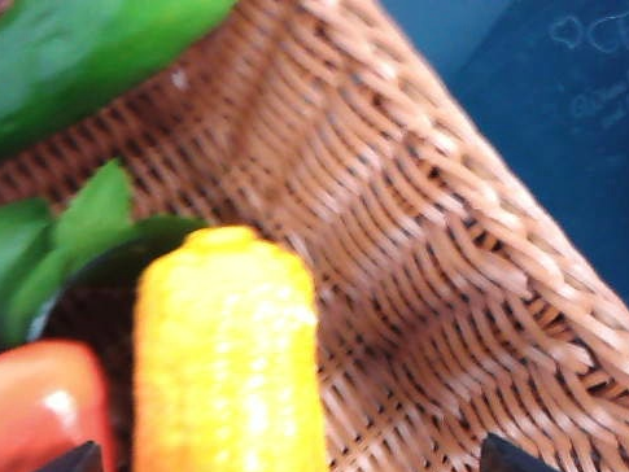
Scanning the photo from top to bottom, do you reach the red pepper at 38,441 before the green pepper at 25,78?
No
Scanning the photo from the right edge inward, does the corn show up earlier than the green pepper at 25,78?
Yes
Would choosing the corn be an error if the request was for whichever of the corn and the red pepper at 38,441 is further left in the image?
Yes
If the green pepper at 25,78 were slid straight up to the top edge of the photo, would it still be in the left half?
Yes
